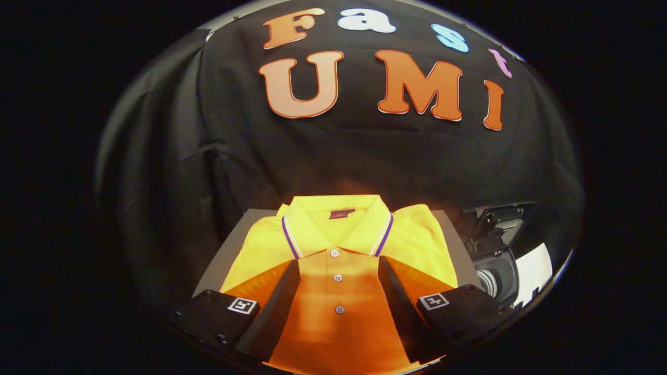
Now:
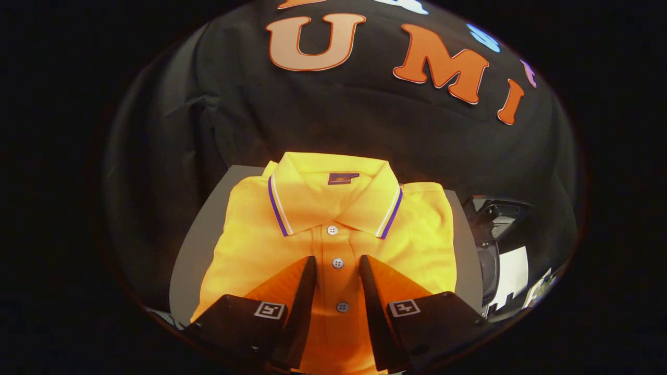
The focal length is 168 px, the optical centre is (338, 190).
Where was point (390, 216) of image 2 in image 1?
[382, 239]
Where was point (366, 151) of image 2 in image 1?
[366, 184]
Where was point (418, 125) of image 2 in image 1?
[412, 154]
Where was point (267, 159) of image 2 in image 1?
[278, 202]
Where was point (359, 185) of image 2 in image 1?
[355, 217]
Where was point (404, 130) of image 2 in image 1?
[400, 162]
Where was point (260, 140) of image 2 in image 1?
[270, 185]
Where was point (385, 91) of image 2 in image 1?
[375, 128]
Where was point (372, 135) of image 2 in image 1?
[372, 171]
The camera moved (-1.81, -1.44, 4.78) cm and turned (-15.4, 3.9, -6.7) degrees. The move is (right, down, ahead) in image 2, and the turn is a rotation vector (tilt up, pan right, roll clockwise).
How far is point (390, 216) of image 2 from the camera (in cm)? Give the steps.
Match in image 1: (382, 239)
Lens distortion: too large to triangulate
Depth ≈ 16.5 cm
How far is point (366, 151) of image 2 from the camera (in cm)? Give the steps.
Match in image 1: (366, 184)
Lens distortion: too large to triangulate
Depth ≈ 70.2 cm
